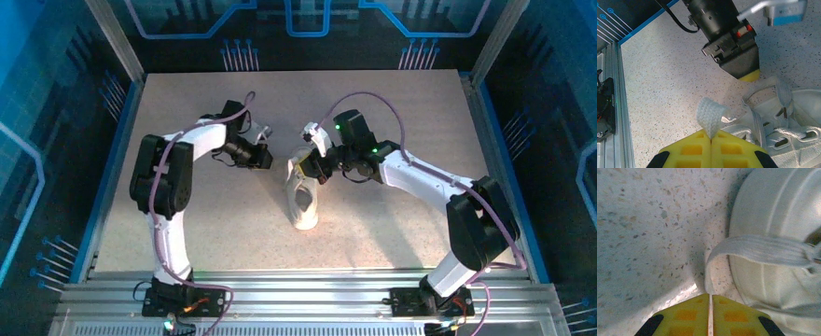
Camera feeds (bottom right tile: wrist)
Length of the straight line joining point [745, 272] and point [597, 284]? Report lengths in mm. 103 mm
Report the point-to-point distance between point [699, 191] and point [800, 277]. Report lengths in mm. 102 mm
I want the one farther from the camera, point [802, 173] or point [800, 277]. point [800, 277]
